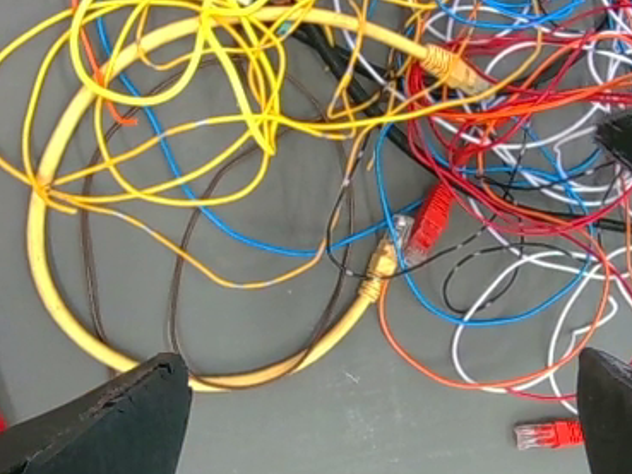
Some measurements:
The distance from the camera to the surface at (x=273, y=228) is 31.0 centimeters.
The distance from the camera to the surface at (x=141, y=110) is 29.6 centimeters.
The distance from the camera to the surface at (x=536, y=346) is 34.8 centimeters.
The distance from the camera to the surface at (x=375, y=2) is 33.0 centimeters.
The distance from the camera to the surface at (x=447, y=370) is 33.2 centimeters.
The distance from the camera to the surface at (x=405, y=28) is 33.2 centimeters.
